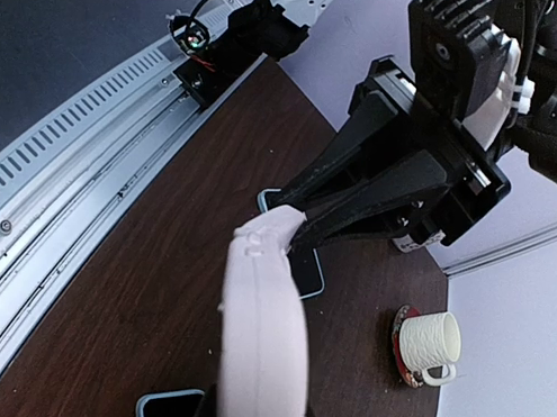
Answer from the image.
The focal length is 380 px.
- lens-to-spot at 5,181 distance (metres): 0.276
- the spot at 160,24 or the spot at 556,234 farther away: spot at 556,234
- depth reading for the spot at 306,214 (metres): 0.178
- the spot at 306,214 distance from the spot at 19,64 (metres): 0.346
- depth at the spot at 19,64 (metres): 0.313
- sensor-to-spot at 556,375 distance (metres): 0.565
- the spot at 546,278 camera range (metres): 0.737
